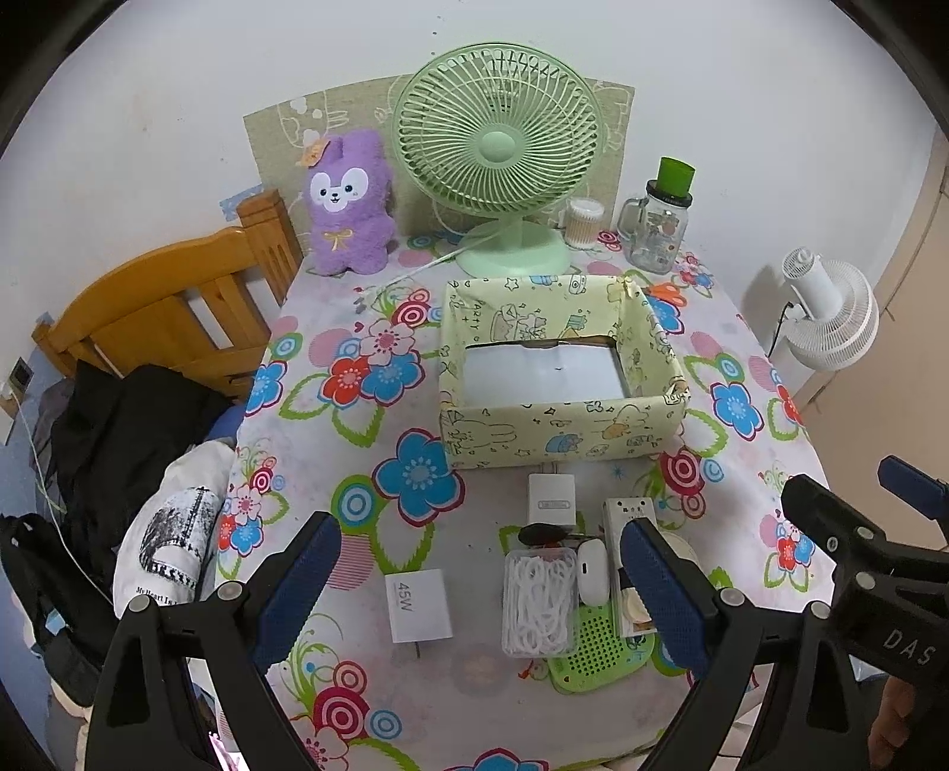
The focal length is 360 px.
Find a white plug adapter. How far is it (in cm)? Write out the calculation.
Location: (552, 502)
Edges: (527, 499), (575, 500)
Apparent size = √((575 - 527)² + (500 - 499)²) = 48 px
Physical size ≈ 4.1 cm
Distance from the camera = focal length · physical size / apparent size = 360 · 4.1 / 48 = 30.7 cm
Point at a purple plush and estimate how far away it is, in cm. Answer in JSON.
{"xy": [350, 202], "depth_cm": 42.0}
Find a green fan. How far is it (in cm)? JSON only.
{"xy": [499, 149], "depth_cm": 28.1}
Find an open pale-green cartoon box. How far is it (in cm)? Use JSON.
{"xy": [564, 430], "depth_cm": 27.2}
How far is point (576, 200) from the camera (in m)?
0.497
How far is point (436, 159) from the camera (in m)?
0.304
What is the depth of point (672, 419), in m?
0.268
